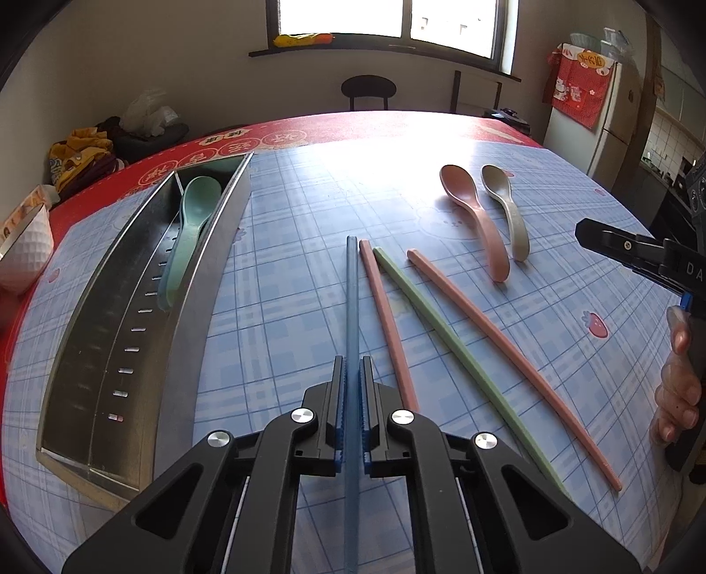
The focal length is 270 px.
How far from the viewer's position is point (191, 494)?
1.86 inches

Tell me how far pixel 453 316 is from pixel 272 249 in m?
0.133

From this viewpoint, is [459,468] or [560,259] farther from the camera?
[560,259]

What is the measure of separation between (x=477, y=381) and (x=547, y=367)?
5.3 centimetres

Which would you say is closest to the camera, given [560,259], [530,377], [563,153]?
[530,377]

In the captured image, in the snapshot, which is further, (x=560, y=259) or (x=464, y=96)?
(x=464, y=96)

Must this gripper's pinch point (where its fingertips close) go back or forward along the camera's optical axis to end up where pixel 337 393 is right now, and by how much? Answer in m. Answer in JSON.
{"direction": "back", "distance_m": 0.037}

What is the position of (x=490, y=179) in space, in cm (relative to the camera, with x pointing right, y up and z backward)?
(15.4, 12.7, -25.2)

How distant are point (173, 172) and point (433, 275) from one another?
0.872 ft

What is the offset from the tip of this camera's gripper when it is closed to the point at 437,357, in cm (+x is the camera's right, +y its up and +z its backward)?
(4.6, 0.1, -0.6)

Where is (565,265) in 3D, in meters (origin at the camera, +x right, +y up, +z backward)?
(0.193, 0.026, -0.188)

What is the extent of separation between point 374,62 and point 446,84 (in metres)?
0.429

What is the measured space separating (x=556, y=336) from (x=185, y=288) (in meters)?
0.221

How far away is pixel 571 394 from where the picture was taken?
0.378ft

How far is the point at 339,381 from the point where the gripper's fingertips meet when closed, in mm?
30

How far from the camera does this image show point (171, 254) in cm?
15.7

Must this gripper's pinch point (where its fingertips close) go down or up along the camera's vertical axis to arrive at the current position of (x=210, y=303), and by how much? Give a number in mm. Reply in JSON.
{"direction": "up", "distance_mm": 29}

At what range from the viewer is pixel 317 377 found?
13.0 centimetres

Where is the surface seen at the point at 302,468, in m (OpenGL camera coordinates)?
(-0.014, -0.050, -0.066)

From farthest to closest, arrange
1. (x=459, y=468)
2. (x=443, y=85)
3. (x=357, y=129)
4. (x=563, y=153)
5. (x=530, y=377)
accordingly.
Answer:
(x=563, y=153) → (x=443, y=85) → (x=357, y=129) → (x=530, y=377) → (x=459, y=468)

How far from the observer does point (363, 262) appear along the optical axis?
0.180 metres

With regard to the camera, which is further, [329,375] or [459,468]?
[329,375]

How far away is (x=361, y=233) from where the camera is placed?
0.669 ft

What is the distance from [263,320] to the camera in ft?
0.497

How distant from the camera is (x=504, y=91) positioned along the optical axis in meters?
1.124

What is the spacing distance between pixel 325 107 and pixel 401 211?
1.134m

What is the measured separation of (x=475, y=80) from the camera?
1.062m
